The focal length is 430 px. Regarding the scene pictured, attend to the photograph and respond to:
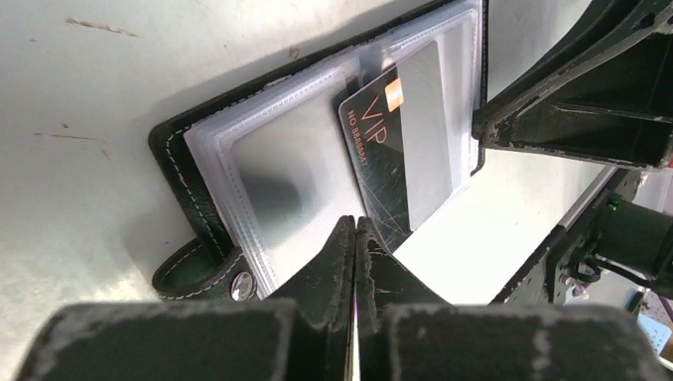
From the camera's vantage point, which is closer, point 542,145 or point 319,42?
point 319,42

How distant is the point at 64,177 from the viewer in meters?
0.11

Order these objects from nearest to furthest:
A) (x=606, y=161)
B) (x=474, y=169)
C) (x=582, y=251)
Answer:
(x=606, y=161), (x=474, y=169), (x=582, y=251)

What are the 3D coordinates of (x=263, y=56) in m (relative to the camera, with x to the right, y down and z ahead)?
(-0.023, -0.043, 0.137)

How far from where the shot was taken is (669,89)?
176 mm

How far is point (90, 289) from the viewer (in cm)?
12.9

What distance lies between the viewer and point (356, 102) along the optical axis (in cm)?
15.0

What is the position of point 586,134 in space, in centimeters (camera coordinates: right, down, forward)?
(11.6, -2.6, 19.1)

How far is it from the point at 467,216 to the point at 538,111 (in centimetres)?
9.1

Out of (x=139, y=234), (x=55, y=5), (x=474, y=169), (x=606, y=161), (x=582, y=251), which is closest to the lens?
(x=55, y=5)

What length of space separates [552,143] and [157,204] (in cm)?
16.9

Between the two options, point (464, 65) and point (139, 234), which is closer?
point (139, 234)

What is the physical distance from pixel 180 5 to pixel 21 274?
82 millimetres

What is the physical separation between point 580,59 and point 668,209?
0.67 meters

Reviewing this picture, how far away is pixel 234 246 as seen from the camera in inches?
5.60

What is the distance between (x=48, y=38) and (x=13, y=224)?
47mm

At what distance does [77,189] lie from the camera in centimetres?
11.7

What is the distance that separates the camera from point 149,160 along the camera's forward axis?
126mm

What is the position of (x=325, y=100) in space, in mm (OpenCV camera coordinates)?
(-4, -31, 145)

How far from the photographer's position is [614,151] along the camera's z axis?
0.631ft

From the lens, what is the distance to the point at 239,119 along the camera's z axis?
0.424 feet

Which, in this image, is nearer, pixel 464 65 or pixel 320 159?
pixel 320 159

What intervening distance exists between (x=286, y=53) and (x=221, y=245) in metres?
0.07
